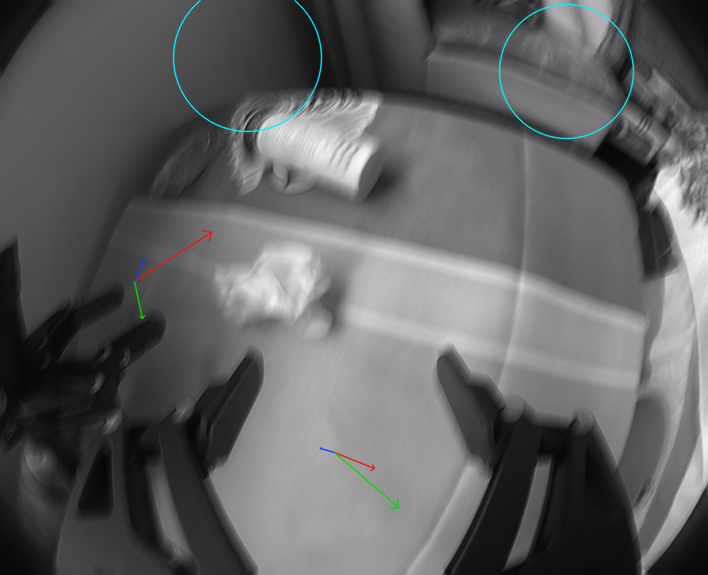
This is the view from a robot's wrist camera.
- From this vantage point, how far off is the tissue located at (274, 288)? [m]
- 0.154 m
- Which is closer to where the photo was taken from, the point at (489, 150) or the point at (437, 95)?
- the point at (489, 150)
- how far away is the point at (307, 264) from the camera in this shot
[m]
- 0.158 m
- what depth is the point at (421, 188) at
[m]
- 0.196 m
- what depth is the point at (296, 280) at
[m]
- 0.161 m
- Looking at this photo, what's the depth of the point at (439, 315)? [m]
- 0.168 m
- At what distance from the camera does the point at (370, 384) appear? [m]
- 0.163 m
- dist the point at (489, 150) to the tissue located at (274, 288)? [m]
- 0.212 m
